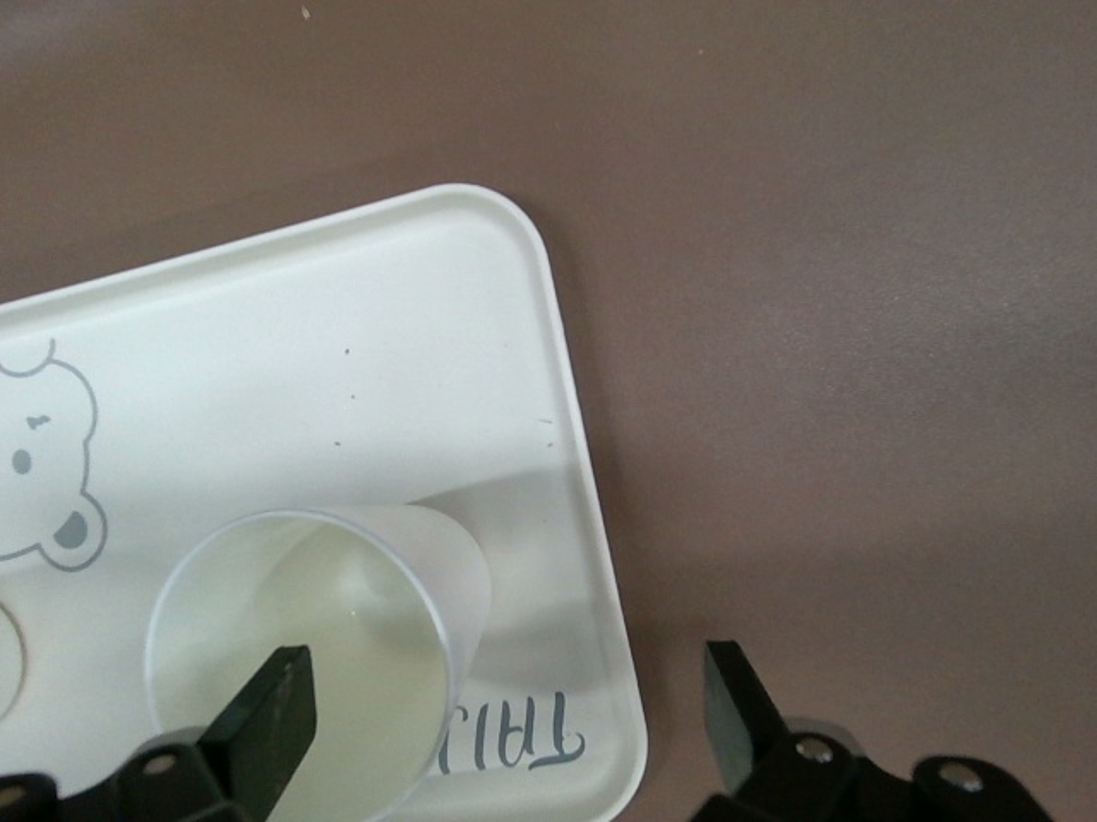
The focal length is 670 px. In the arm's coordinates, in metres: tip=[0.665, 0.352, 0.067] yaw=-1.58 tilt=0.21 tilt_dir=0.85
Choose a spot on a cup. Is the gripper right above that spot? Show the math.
Cup: pixel (379, 586)
Going straight down, the gripper lands at: (550, 591)
Offset right in the image ≈ -0.062 m
Offset up in the image ≈ 0.000 m
Image right, in the arm's axes = (cos(yaw), sin(yaw)) = (cos(-1.58), sin(-1.58)) = (-0.009, -1.000)
Image up, in the arm's axes = (-sin(yaw), cos(yaw)) = (1.000, -0.009)
Move = offset right · image right + offset up · image up = -0.062 · (-0.009, -1.000) + 0.000 · (1.000, -0.009) = (0.001, 0.062) m
Target = tip + move = (0.665, 0.352) + (0.001, 0.062) = (0.666, 0.414) m
Length of the move = √(0.001² + 0.062²) = 0.062 m
Lined up (within 0.02 m)? 0.062 ≥ 0.02, so no
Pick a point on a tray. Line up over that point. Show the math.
Tray: pixel (364, 355)
Going straight down, the gripper lands at: (550, 591)
Offset right in the image ≈ -0.067 m
Offset up in the image ≈ 0.083 m
Image right, in the arm's axes = (cos(yaw), sin(yaw)) = (cos(-1.58), sin(-1.58)) = (-0.009, -1.000)
Image up, in the arm's axes = (-sin(yaw), cos(yaw)) = (1.000, -0.009)
Move = offset right · image right + offset up · image up = -0.067 · (-0.009, -1.000) + 0.083 · (1.000, -0.009) = (0.084, 0.066) m
Target = tip + move = (0.665, 0.352) + (0.084, 0.066) = (0.749, 0.418) m
Length of the move = √(0.084² + 0.066²) = 0.107 m
Lined up before moving (within 0.02 m)? 0.107 ≥ 0.02, so no
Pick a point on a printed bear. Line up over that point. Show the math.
Printed bear: pixel (52, 518)
Going straight down, the gripper lands at: (550, 591)
Offset right in the image ≈ -0.197 m
Offset up in the image ≈ 0.024 m
Image right, in the arm's axes = (cos(yaw), sin(yaw)) = (cos(-1.58), sin(-1.58)) = (-0.009, -1.000)
Image up, in the arm's axes = (-sin(yaw), cos(yaw)) = (1.000, -0.009)
Move = offset right · image right + offset up · image up = -0.197 · (-0.009, -1.000) + 0.024 · (1.000, -0.009) = (0.026, 0.197) m
Target = tip + move = (0.665, 0.352) + (0.026, 0.197) = (0.691, 0.549) m
Length of the move = √(0.026² + 0.197²) = 0.199 m
Lined up before moving (within 0.02 m)? 0.199 ≥ 0.02, so no
